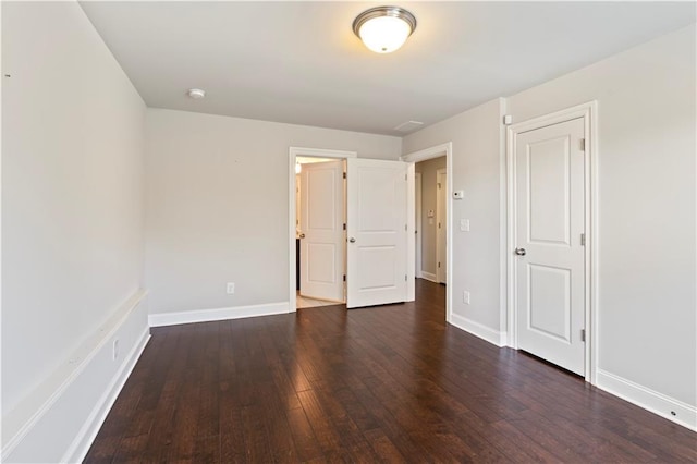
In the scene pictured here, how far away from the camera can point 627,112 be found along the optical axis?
7.36 ft

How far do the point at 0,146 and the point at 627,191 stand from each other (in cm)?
325

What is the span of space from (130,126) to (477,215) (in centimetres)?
334

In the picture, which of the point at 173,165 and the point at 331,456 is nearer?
the point at 331,456

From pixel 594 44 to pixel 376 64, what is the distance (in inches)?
55.9

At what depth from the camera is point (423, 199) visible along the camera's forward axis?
6652mm

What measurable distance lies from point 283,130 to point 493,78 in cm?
242

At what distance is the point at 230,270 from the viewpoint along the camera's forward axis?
3928mm

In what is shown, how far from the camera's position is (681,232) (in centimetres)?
200

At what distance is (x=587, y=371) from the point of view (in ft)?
8.16

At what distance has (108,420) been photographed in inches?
77.6

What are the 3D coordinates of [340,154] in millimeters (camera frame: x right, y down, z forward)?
(-108, -1028, 4445)

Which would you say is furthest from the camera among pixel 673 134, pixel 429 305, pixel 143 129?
pixel 429 305

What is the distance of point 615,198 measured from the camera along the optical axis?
2.32 meters

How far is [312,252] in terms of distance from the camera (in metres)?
4.89

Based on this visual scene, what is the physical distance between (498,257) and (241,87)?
281cm

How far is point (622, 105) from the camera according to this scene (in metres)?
2.28

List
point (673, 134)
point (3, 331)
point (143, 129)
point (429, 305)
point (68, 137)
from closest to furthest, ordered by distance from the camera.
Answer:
point (3, 331) < point (68, 137) < point (673, 134) < point (143, 129) < point (429, 305)

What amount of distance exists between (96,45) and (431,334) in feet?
11.6

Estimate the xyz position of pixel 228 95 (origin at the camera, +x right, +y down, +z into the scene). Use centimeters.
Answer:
(-112, -127, 314)

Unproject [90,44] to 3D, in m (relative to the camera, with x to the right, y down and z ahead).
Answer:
(-1.51, -1.10, 1.97)

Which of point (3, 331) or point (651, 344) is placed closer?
point (3, 331)

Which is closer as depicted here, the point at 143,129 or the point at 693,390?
the point at 693,390
